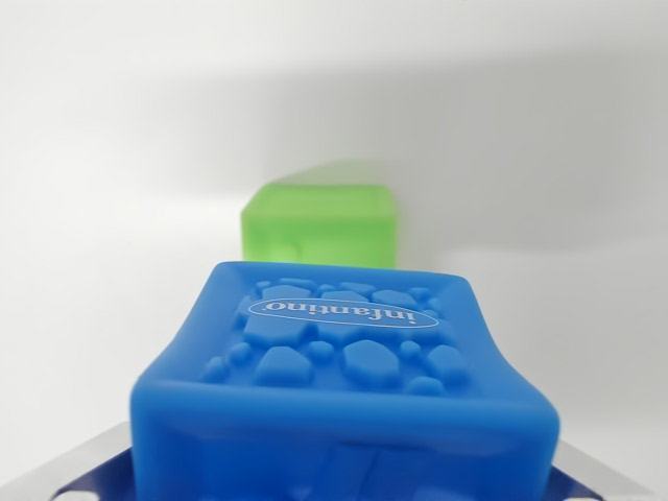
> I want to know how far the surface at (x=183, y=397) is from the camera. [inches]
2.7 inches.
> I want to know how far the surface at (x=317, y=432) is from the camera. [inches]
2.7 inches.
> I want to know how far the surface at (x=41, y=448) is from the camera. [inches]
10.6 inches.
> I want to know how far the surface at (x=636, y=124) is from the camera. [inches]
8.7 inches.
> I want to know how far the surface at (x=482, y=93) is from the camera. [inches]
8.6 inches.
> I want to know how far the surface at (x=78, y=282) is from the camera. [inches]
9.6 inches.
